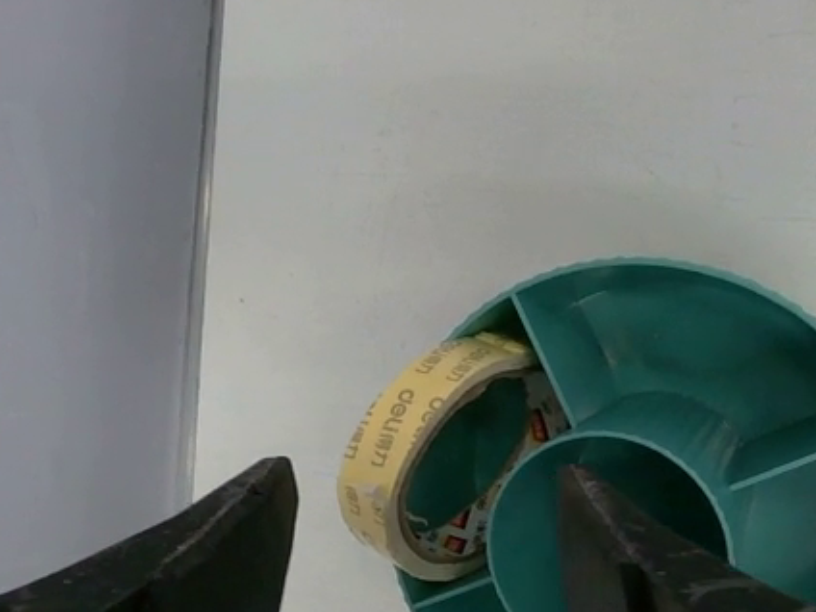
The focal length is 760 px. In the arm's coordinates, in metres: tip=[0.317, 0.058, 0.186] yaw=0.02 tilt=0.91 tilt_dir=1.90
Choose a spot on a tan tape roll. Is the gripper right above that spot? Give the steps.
Tan tape roll: pixel (426, 441)
Where the gripper would land: (566, 430)
Error right in the image: about -0.020 m
Error up in the image: about 0.002 m
Image right, in the arm's axes = (cos(yaw), sin(yaw)) = (cos(0.02), sin(0.02)) = (1.000, 0.020)
Image up, in the arm's axes = (-sin(yaw), cos(yaw)) = (-0.020, 1.000)
Move = error right * image right + error up * image up = -0.020 * (1.000, 0.020) + 0.002 * (-0.020, 1.000) = (-0.020, 0.002) m
Target = tip + move = (0.317, 0.058) + (-0.020, 0.002) = (0.297, 0.060) m
Distance to move = sqrt((-0.020)^2 + 0.002^2) = 0.02010 m
Lined up (within 0.02 m)? 0.02010 >= 0.02, so no
